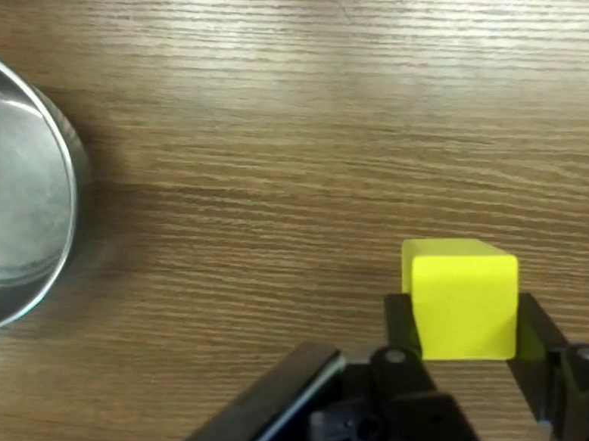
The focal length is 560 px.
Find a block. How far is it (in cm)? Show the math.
Position in the image: (459, 273)
Endpoints: (411, 299), (517, 298)
Apparent size = √((517 - 411)² + (299 - 298)²) = 106 px
True size ≈ 3.0 cm
Distance from the camera = focal length × true size / apparent size = 560 × 3.0 / 106 = 15.8 cm
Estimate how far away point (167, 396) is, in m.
0.281
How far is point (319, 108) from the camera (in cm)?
25.6
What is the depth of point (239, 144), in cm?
25.9
